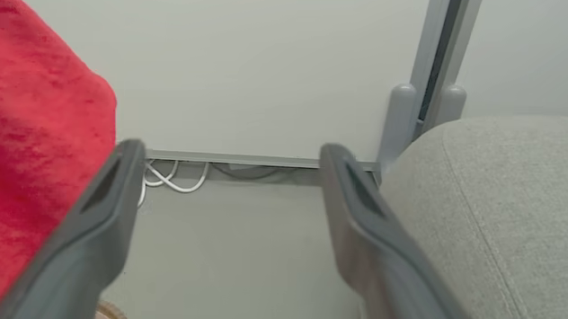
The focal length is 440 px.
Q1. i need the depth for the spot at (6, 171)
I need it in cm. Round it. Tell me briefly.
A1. The camera depth at the spot at (6, 171) is 18 centimeters.

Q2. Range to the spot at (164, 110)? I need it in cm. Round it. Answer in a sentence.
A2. Relative to the camera, the spot at (164, 110) sits at a depth of 76 centimeters.

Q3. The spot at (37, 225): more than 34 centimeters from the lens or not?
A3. No

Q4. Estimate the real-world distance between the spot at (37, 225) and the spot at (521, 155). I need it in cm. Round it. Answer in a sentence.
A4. The Euclidean distance from the spot at (37, 225) to the spot at (521, 155) measures 37 centimeters.

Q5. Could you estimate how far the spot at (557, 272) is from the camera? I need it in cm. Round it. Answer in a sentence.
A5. The z-distance from the camera to the spot at (557, 272) is 29 centimeters.

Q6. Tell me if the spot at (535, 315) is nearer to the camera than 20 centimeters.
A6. No

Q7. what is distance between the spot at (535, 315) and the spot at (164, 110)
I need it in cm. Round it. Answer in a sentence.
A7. In the real scene, the spot at (535, 315) and the spot at (164, 110) are separated by 63 centimeters, point to point.

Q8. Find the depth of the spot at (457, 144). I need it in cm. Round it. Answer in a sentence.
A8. In this image, the depth of the spot at (457, 144) is roughly 42 centimeters.

